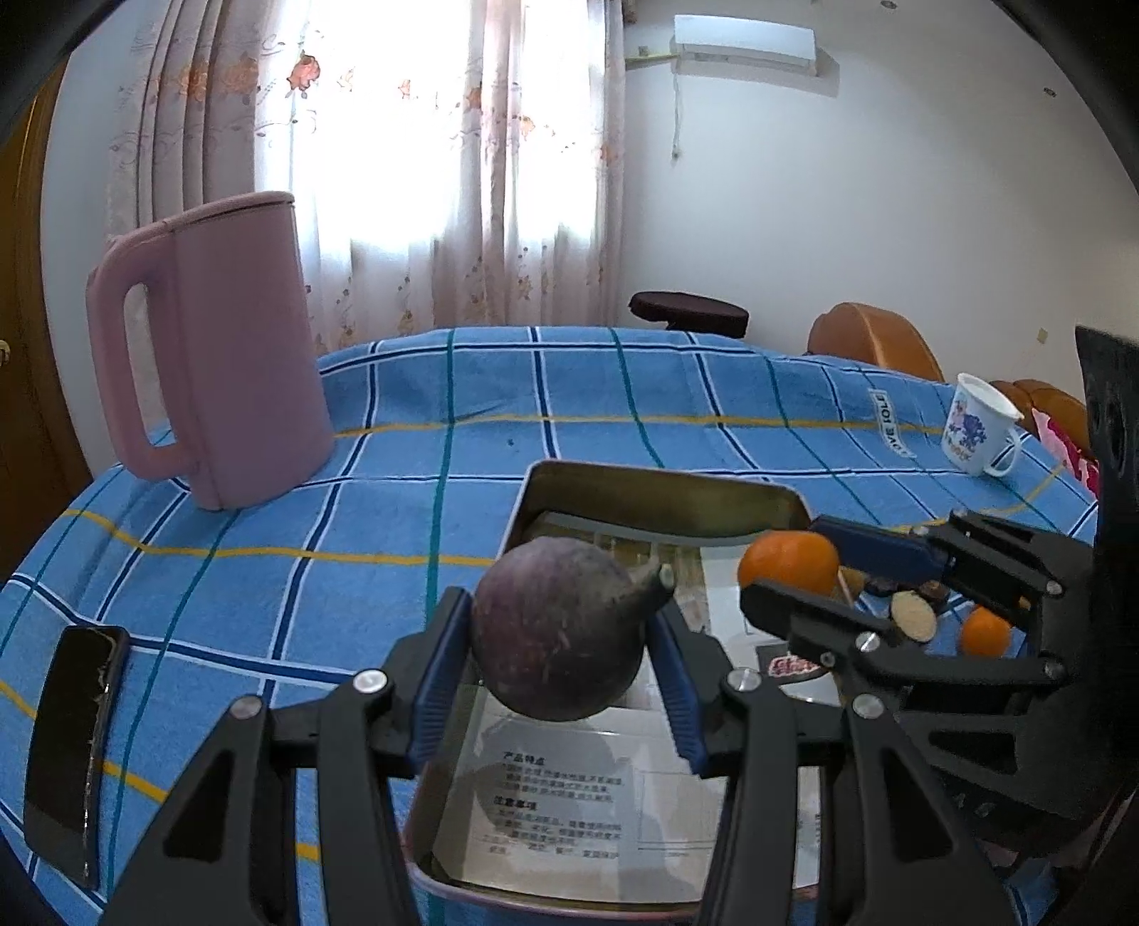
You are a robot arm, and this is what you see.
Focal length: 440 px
the dark fruit at (559, 615) physical width (mm):
44
proximity winner the blue checked cloth vs the dark fruit at (559, 615):
dark fruit
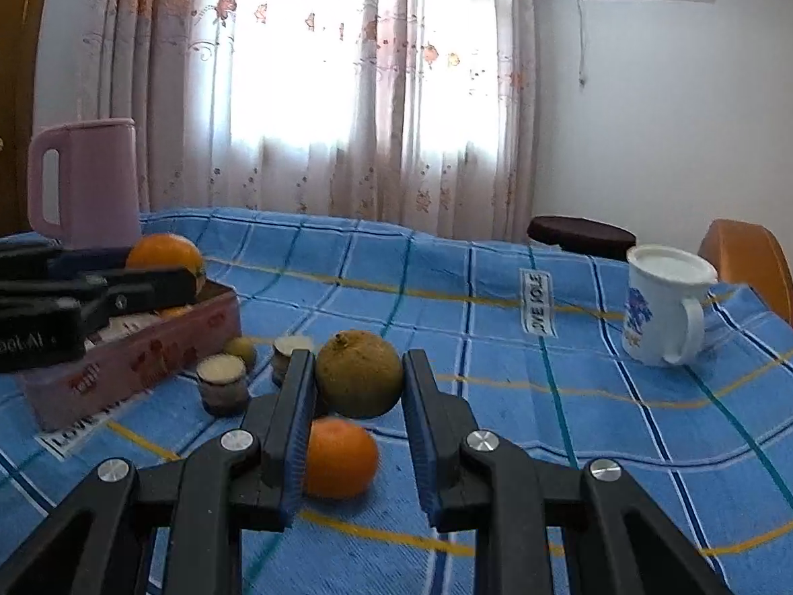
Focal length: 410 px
the yellow-brown round fruit at (358, 369) physical width (mm):
24
proximity winner the yellow-brown round fruit at (358, 369) vs the pink jug:
yellow-brown round fruit
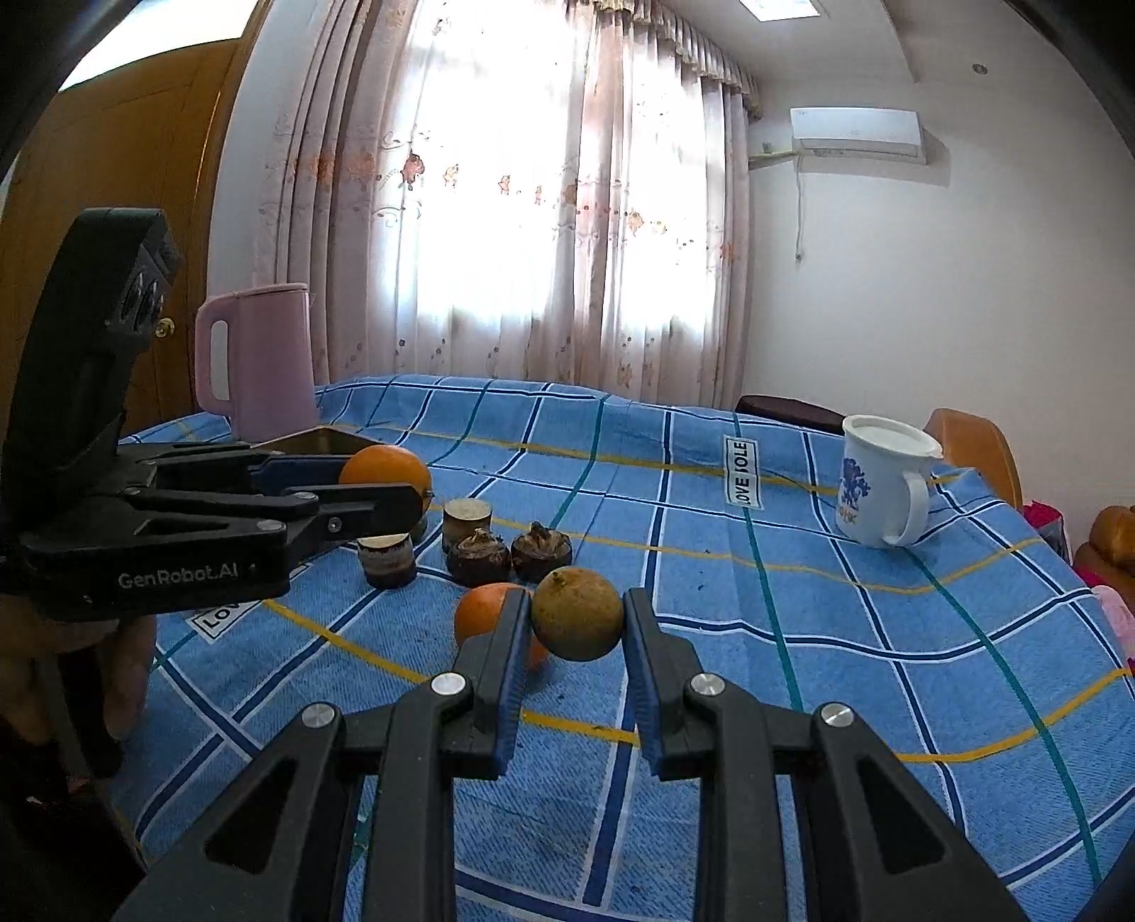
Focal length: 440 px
proximity winner the pink jug vs the yellow-brown round fruit at (577, 609):
yellow-brown round fruit
